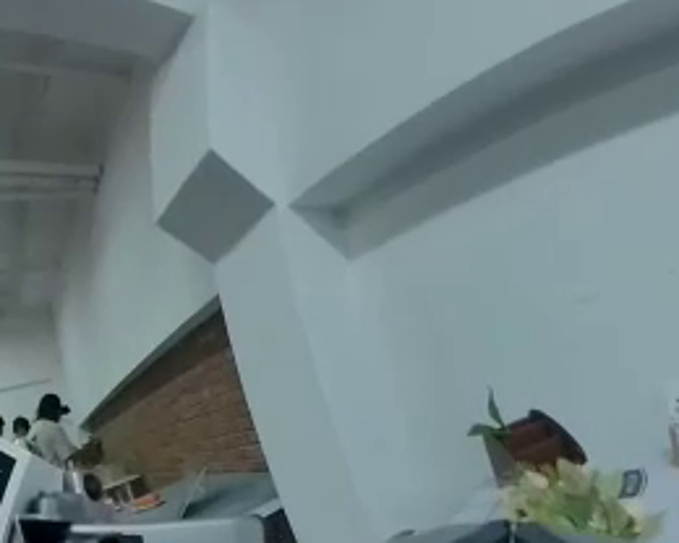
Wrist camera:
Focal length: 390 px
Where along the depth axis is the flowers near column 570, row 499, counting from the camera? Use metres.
0.312
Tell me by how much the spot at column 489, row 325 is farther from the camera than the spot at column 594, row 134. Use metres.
0.174
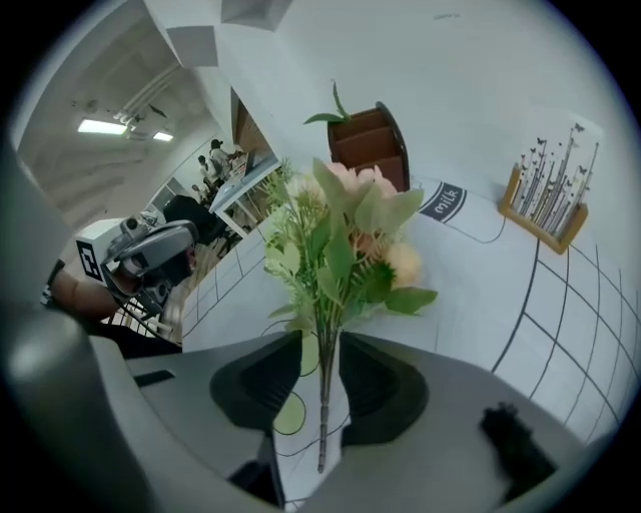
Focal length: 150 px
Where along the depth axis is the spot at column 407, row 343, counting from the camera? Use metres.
0.104
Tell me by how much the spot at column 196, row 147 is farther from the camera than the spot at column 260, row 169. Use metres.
1.906
